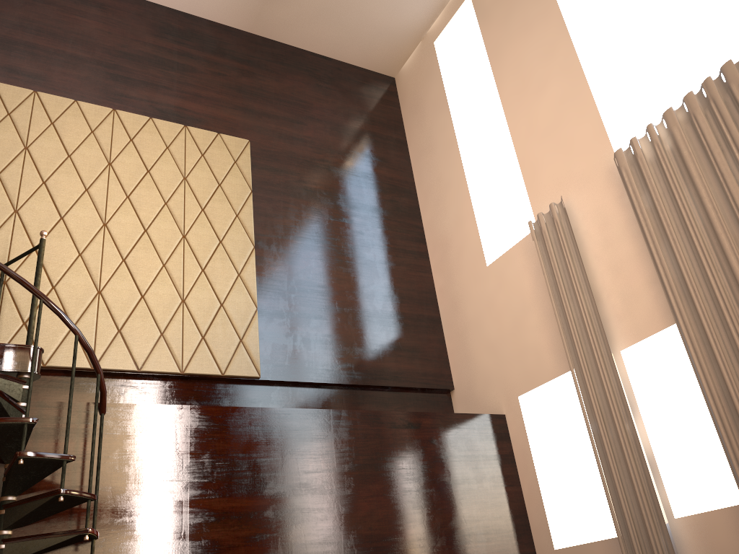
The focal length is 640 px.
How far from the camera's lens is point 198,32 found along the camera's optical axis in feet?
21.1

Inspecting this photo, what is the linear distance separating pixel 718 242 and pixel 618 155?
0.97 meters

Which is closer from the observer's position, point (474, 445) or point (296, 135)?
point (474, 445)

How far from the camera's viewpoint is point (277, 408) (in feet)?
14.0

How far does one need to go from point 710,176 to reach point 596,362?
137 centimetres

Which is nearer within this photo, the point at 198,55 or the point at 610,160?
the point at 610,160

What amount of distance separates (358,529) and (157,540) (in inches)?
49.8

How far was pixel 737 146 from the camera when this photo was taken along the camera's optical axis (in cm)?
362

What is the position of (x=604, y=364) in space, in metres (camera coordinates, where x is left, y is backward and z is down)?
(-1.56, -4.26, 0.58)

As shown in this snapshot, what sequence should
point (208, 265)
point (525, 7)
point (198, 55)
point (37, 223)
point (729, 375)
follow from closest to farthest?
point (729, 375) → point (37, 223) → point (208, 265) → point (525, 7) → point (198, 55)

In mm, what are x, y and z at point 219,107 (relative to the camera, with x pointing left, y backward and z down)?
(1429, -6080, -1608)

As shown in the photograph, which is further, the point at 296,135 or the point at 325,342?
the point at 296,135

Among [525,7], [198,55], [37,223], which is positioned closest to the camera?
[37,223]

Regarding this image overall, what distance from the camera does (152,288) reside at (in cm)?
487

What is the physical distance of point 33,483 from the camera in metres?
3.31

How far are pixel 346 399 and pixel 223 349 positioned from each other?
3.67 feet

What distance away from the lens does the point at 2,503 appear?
3.30 meters

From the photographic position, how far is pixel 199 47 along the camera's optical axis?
633 centimetres

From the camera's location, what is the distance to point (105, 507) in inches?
139

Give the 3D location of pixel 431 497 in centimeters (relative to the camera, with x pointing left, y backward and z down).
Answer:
(-44, -452, 156)

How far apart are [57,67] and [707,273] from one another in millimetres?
5223

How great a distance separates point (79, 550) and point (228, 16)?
5214 millimetres

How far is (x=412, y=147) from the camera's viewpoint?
23.1 feet
